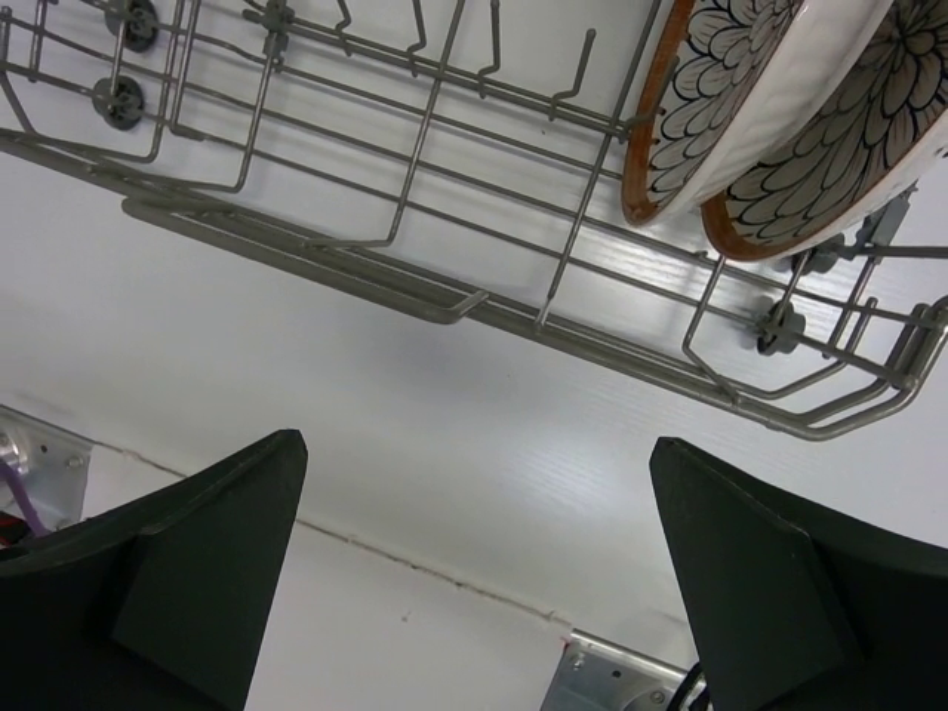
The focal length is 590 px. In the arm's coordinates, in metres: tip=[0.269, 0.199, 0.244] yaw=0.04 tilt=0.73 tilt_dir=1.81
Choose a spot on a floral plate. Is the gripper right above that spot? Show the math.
Floral plate: pixel (729, 62)
Going straight down, the gripper lands at: (542, 340)
Error right in the picture ≈ 0.097 m
Error up in the picture ≈ 0.149 m
Picture right, in the arm's axes = (cos(yaw), sin(yaw)) = (cos(0.04), sin(0.04)) = (0.999, 0.040)
Picture up, in the arm's axes = (-sin(yaw), cos(yaw)) = (-0.040, 0.999)
Move = error right × picture right + error up × picture up = 0.097 × (0.999, 0.040) + 0.149 × (-0.040, 0.999) = (0.091, 0.153) m
New position = tip + move = (0.269, 0.199) + (0.091, 0.153) = (0.360, 0.352) m
Length of the move = √(0.091² + 0.153²) = 0.178 m
Lined up (within 0.02 m)? 0.178 ≥ 0.02, so no
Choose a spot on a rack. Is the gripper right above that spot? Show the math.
Rack: pixel (307, 258)
Going straight down, the gripper lands at: (542, 340)
Error right in the picture ≈ -0.078 m
Error up in the picture ≈ 0.050 m
Picture right, in the arm's axes = (cos(yaw), sin(yaw)) = (cos(0.04), sin(0.04)) = (0.999, 0.040)
Picture up, in the arm's axes = (-sin(yaw), cos(yaw)) = (-0.040, 0.999)
Move = error right × picture right + error up × picture up = -0.078 × (0.999, 0.040) + 0.050 × (-0.040, 0.999) = (-0.080, 0.047) m
New position = tip + move = (0.269, 0.199) + (-0.080, 0.047) = (0.189, 0.246) m
Length of the move = √((-0.080)² + 0.047²) = 0.093 m
Lined up (within 0.02 m)? 0.093 ≥ 0.02, so no
